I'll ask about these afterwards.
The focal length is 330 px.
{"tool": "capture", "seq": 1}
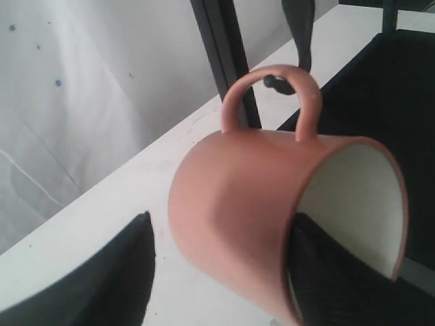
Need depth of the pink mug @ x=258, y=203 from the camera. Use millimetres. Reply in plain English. The depth is 118 millimetres.
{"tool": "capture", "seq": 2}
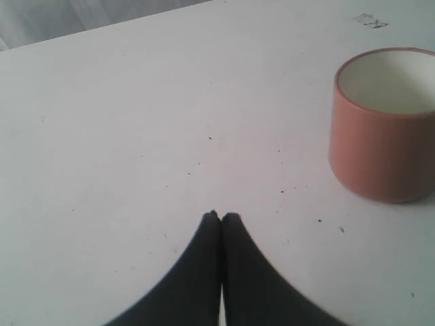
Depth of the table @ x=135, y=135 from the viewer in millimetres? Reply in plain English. Roughly 382 millimetres from the viewpoint.
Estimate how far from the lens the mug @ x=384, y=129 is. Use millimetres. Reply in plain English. The mug @ x=384, y=129 sits about 205 millimetres away.
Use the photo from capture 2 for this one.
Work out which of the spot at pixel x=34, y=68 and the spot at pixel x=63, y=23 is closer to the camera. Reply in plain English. That's the spot at pixel x=34, y=68.
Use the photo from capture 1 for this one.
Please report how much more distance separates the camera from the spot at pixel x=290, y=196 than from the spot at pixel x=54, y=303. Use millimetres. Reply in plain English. The spot at pixel x=290, y=196 sits 45 millimetres further back.
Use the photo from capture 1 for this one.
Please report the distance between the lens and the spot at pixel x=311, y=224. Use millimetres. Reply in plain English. Somewhere near 103 millimetres.
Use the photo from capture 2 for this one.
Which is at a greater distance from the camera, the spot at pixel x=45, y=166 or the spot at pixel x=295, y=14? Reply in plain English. The spot at pixel x=295, y=14, it's more distant.
